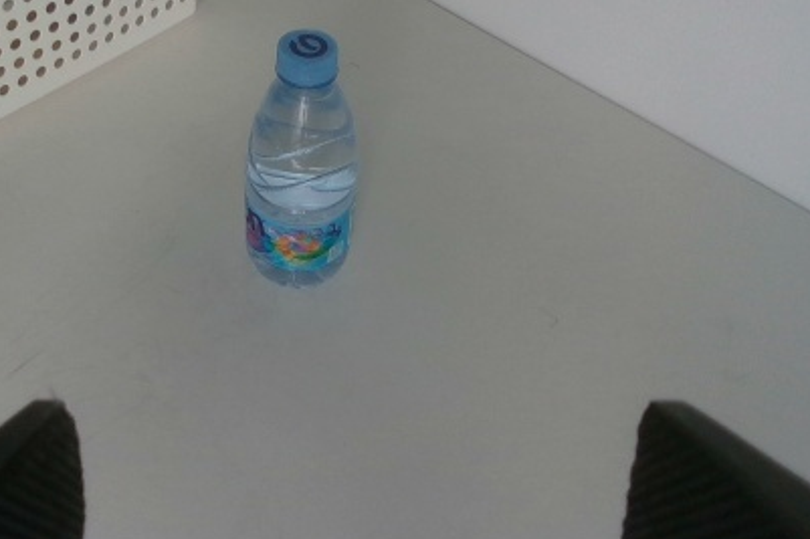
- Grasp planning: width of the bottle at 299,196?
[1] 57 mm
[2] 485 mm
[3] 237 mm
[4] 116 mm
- 1
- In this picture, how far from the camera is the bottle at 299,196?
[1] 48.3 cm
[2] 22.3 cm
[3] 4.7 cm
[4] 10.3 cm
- 1
